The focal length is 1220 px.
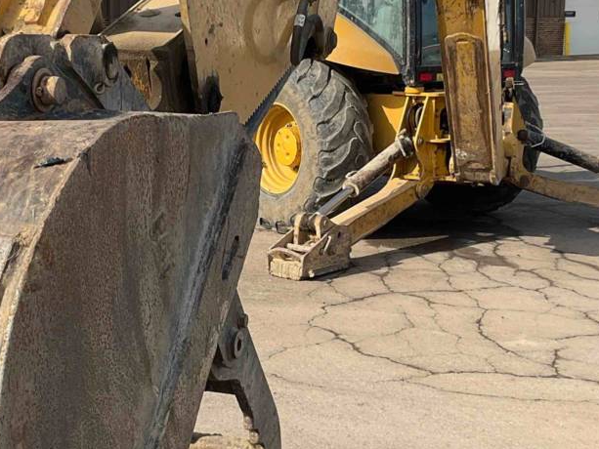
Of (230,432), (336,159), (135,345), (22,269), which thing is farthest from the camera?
(336,159)

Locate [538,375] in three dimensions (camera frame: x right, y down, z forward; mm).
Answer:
(1043, 658, 5377)

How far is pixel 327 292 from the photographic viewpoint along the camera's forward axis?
22.3ft

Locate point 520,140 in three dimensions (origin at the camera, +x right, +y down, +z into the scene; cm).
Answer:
(142, -54, 793)

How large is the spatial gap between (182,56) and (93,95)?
496mm

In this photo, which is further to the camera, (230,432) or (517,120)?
(517,120)

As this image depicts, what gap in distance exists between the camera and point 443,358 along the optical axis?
5.61 metres

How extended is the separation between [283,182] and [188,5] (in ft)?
19.3

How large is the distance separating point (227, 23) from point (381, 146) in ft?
17.2

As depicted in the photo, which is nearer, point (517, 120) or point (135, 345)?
point (135, 345)

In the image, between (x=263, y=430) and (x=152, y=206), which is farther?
(x=263, y=430)

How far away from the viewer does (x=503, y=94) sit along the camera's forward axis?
25.8 feet

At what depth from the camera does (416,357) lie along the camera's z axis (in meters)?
5.61

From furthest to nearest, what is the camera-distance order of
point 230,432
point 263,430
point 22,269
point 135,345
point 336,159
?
point 336,159 > point 230,432 > point 263,430 > point 135,345 > point 22,269

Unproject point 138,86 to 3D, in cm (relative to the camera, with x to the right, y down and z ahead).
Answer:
(-34, -29, 259)

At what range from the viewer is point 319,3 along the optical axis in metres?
3.38

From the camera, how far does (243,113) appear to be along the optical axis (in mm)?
3037

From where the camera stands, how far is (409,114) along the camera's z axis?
7.65 meters

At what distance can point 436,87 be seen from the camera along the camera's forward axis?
7733mm

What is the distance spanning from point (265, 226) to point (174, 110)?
18.5 feet

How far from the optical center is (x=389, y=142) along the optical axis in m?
8.04

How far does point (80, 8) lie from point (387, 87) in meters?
5.74

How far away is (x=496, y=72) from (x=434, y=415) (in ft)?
8.55
